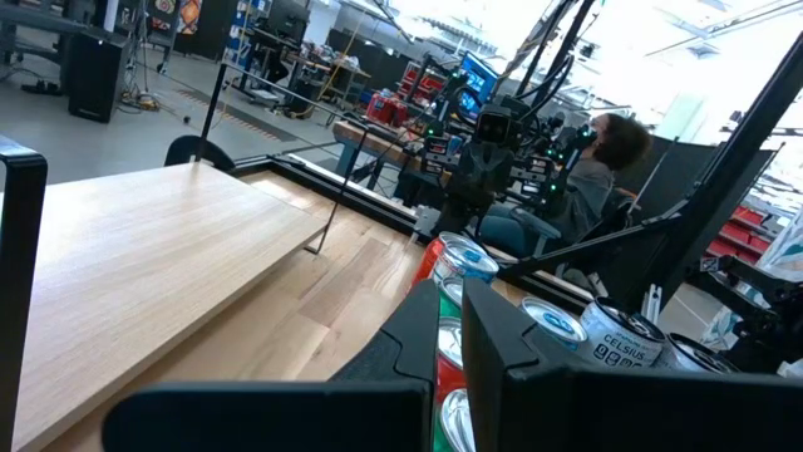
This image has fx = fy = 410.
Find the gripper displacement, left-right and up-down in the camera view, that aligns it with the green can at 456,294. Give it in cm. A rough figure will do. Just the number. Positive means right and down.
(0, -1)
